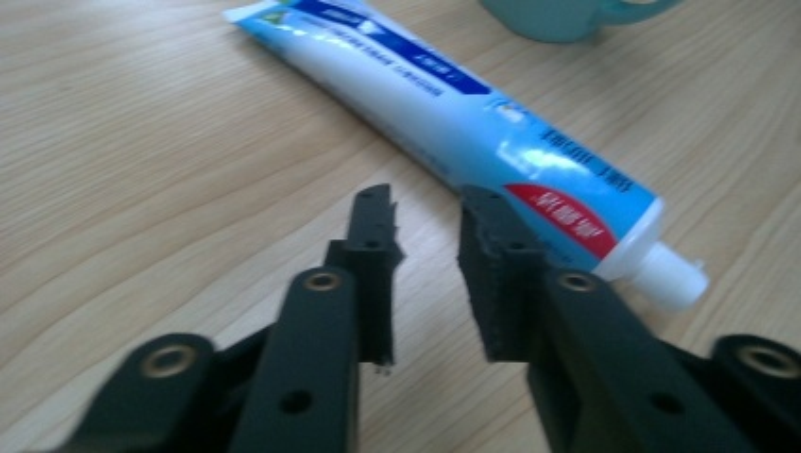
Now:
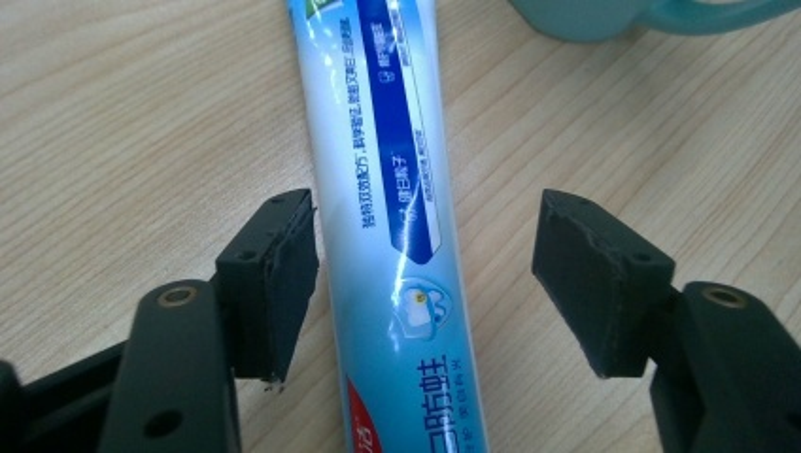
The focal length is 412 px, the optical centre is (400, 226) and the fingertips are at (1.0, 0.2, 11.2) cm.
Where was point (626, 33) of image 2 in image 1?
[590, 38]
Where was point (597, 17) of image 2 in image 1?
[562, 18]
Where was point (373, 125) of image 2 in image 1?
[390, 51]
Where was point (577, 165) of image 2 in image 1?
[552, 121]
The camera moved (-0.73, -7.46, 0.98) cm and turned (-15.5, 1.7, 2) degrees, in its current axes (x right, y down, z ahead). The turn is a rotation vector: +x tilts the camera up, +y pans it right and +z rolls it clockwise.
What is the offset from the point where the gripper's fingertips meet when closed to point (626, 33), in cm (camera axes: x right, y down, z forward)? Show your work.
In image 1: (590, 38)
Lens distortion: small
With the camera's turn undone = (590, 38) rotated by (15.5, -1.7, -2) degrees = (600, -124)
Parallax in y = -124 - 33 = -157 px
Pixels from centre = -124 - 226 = -350 px
Depth = (focal length * move down - pixels from centre * move ahead) / parallax = (412 * (-7.46) - (-350) * 0.98) / (-157) = (-3073.52 - (-343)) / (-157) = -2730.52 / (-157) = 17.4 cm
Right of the camera ≈ 9.6 cm
Down from the camera ≈ -8.3 cm
From the fingertips = (right, down, depth) - fingertips = (9.6, -8.3, 17.4) - (1.0, 0.2, 11.2) = (8.6, -8.5, 6.2) cm
Between the fingers? no
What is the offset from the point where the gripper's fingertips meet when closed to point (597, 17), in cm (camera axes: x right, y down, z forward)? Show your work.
In image 1: (562, 18)
Lens distortion: small
With the camera's turn undone = (562, 18) rotated by (15.5, -1.7, -2) degrees = (569, -152)
Parallax in y = -152 - 17 = -169 px
Pixels from centre = -152 - 226 = -378 px
Depth = (focal length * move down - pixels from centre * move ahead) / parallax = (412 * (-7.46) - (-378) * 0.98) / (-169) = (-3073.52 - (-370.44)) / (-169) = -2703.08 / (-169) = 16.0 cm
Right of the camera ≈ 7.8 cm
Down from the camera ≈ -8.2 cm
From the fingertips = (right, down, depth) - fingertips = (7.8, -8.2, 16.0) - (1.0, 0.2, 11.2) = (6.8, -8.4, 4.8) cm
Between the fingers? no
